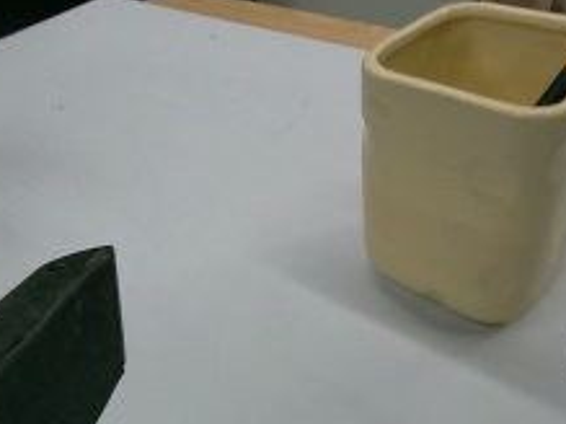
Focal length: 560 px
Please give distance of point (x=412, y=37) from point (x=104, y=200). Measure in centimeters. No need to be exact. 21cm
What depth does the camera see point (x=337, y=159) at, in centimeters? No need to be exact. 35cm
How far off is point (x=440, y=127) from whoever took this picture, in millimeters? 191mm
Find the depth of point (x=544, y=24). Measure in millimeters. 226mm
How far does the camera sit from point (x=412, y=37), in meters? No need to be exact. 0.23m
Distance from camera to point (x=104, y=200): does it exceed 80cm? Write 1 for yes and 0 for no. 0
